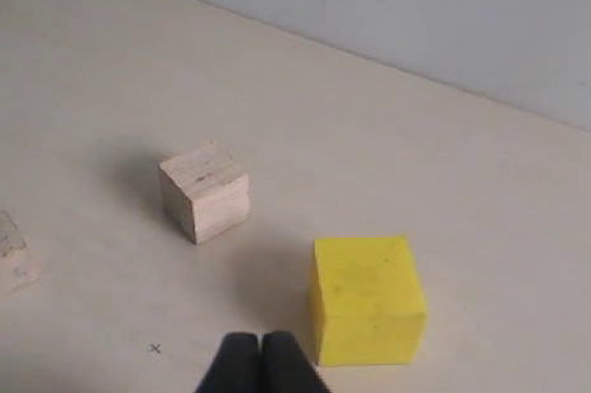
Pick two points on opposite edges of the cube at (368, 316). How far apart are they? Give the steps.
True size ≈ 8.0 cm
Edges: (367, 238), (369, 363)
Size in pixels = √((369 - 367)² + (363 - 238)²) = 125 px
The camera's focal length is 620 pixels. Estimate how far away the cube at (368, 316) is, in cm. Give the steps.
Depth = focal length · true size / size in pixels = 620 · 8.0 / 125 = 39.7 cm
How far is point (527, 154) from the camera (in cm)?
55.0
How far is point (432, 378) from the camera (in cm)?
40.4
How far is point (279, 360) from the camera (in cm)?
10.2
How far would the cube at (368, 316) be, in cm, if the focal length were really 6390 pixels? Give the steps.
Depth = focal length · true size / size in pixels = 6390 · 8.0 / 125 = 409.0 cm
